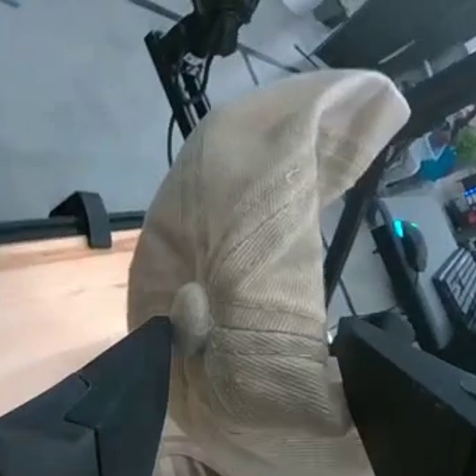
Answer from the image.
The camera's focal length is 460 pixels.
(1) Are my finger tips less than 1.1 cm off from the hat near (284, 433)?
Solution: Nope
